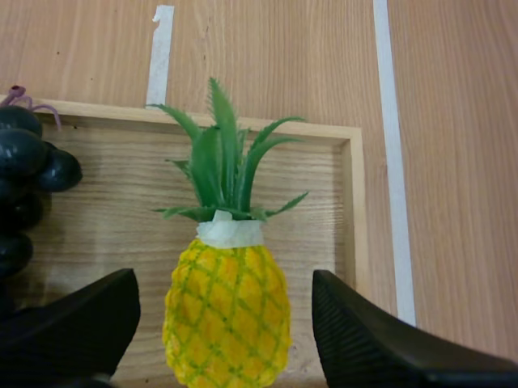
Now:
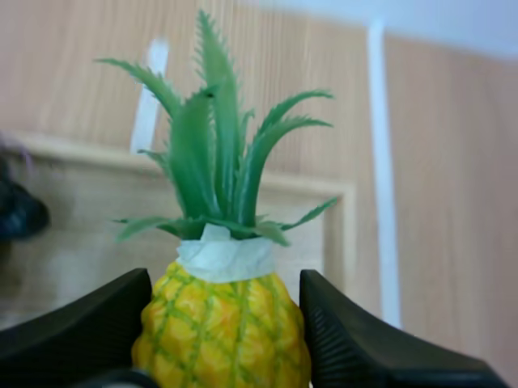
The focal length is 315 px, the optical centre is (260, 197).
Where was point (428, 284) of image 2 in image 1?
[436, 220]
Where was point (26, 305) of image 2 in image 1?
[69, 250]
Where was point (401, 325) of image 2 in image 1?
[411, 258]
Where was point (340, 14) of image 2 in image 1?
out of view
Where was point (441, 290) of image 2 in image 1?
[449, 225]
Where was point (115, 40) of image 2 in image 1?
[122, 4]
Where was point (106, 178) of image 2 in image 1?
[127, 134]
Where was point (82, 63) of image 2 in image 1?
[94, 29]
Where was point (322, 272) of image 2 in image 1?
[334, 210]
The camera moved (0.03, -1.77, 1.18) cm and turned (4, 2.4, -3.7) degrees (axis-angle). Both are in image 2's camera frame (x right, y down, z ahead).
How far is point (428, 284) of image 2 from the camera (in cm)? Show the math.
Match in image 1: (436, 220)
Lens distortion: small
Without the rotation = (436, 220) rotated by (-4, -2.4, 3.7) degrees = (418, 252)
Disparity in y = 252 - 284 = -32 px
Pixels from centre = 252 - 197 = 55 px
Depth = (focal length * move down - pixels from centre * move ahead) / disparity = (315 * (-1.77) - 55 * 1.18) / (-32) = (-557.55 - 64.9) / (-32) = -622.45 / (-32) = 19.5 cm
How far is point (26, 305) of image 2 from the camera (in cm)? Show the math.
Match in image 1: (69, 250)
Lens distortion: small
Without the rotation = (69, 250) rotated by (-4, -2.4, 3.7) degrees = (44, 261)
Disparity in y = 261 - 305 = -44 px
Pixels from centre = 261 - 197 = 64 px
Depth = (focal length * move down - pixels from centre * move ahead) / disparity = (315 * (-1.77) - 64 * 1.18) / (-44) = (-557.55 - 75.52) / (-44) = -633.07 / (-44) = 14.4 cm
